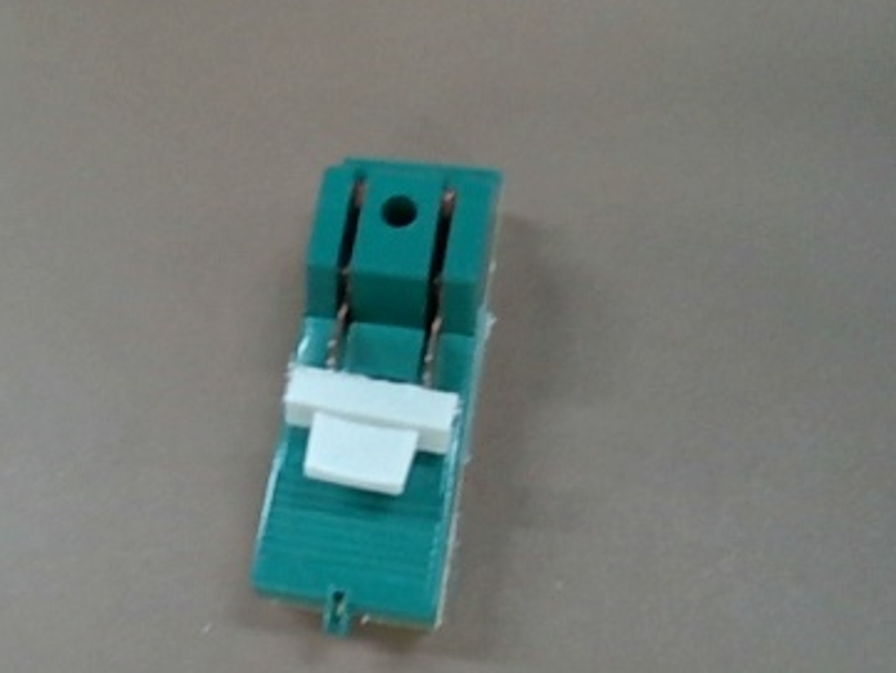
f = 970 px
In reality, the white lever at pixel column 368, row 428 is 24 millimeters wide.
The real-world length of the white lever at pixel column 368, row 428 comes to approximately 37 millimeters.
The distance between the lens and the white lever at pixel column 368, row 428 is 213 millimeters.
